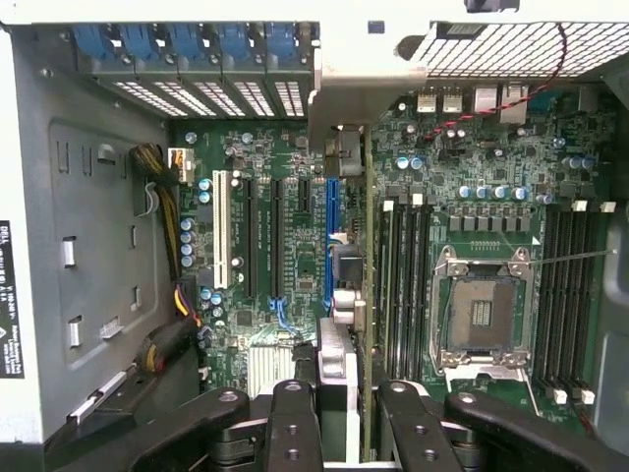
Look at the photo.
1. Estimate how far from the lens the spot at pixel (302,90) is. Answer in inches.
8.1 in.
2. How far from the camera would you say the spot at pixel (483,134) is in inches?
11.1 in.
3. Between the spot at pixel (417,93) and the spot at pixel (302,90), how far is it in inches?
4.1 in.
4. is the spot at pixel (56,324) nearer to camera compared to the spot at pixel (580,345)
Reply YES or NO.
YES.
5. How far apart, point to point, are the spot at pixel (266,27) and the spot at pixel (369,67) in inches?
3.6 in.
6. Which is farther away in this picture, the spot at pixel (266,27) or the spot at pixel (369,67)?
The spot at pixel (266,27).
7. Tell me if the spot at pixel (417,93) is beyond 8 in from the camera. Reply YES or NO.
YES.
